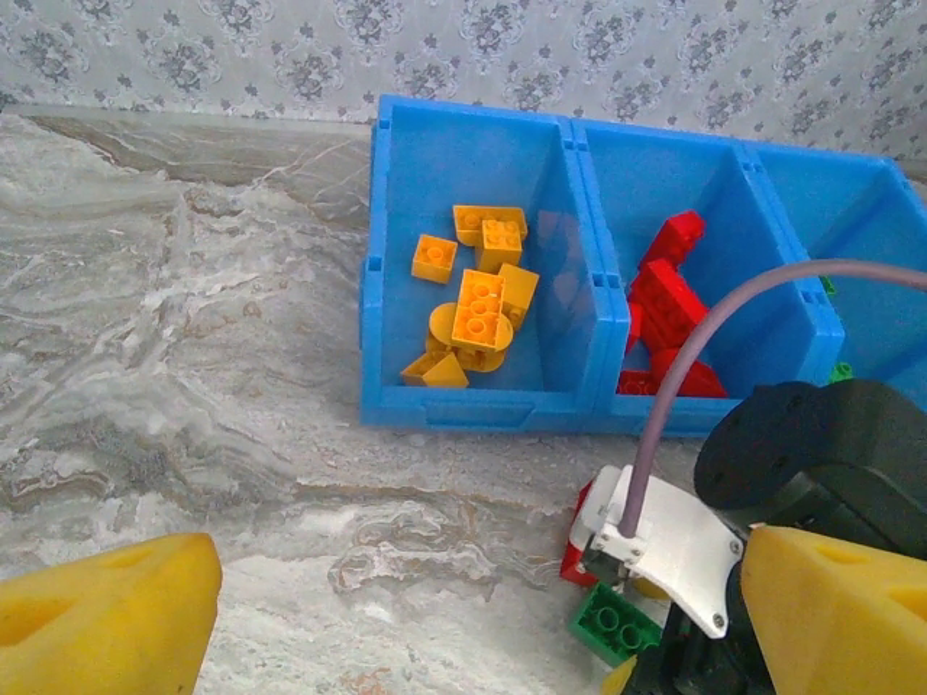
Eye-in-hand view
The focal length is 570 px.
**What distance lies between the red bricks at (669,297) and the tips of the gripper?**
Approximately 0.391 m.

**What lateral offset separates the blue tray at (464,400) from the gripper's fingertips?**
Left 0.008 m.

**What's the remaining forward stroke to the blue tray at (464,400)?**
Approximately 0.247 m.

**Depth estimate for the yellow-orange bricks at (475,300), please.**
Approximately 0.415 m.

